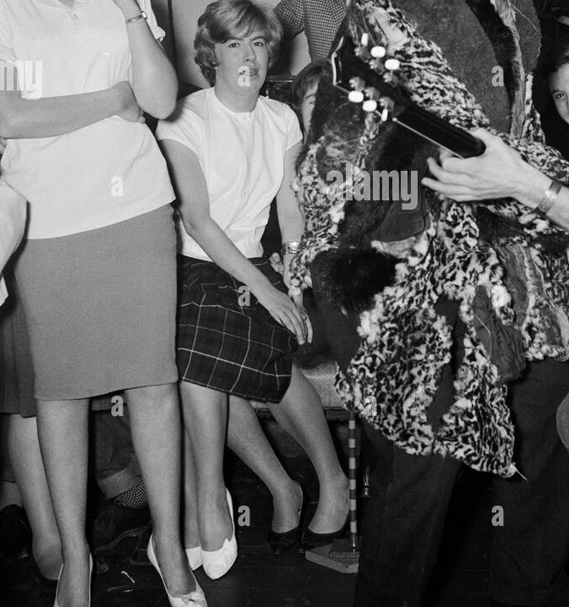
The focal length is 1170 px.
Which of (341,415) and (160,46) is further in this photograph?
(341,415)

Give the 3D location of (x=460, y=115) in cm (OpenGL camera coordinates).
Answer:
(32, 34, -210)

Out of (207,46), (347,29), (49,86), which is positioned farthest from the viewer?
(207,46)

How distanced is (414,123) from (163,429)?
1.18 metres

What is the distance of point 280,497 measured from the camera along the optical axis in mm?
3305

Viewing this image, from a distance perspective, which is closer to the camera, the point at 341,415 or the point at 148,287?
the point at 148,287

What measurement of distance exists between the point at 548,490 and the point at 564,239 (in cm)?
57

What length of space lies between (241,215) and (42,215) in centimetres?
67

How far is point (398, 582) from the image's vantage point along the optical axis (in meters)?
2.37

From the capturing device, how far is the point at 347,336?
228cm

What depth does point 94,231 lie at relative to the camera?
2.75 metres

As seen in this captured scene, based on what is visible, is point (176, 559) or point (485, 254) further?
point (176, 559)

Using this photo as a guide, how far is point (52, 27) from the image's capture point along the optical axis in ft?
8.83

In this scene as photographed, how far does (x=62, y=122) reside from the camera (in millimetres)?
2674

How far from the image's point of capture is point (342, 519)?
327cm

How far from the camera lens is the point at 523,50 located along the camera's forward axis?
2.34 meters

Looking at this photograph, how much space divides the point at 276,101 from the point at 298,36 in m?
2.22

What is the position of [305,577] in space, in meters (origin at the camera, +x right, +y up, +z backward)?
(0.06, -0.71, -3.08)

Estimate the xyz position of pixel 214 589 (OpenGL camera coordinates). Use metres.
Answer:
(-0.18, -0.73, -3.05)

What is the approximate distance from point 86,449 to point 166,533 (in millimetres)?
281

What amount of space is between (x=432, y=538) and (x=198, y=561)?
3.30 feet

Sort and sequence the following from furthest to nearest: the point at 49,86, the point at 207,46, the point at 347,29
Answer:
the point at 207,46
the point at 49,86
the point at 347,29

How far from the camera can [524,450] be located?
251 centimetres
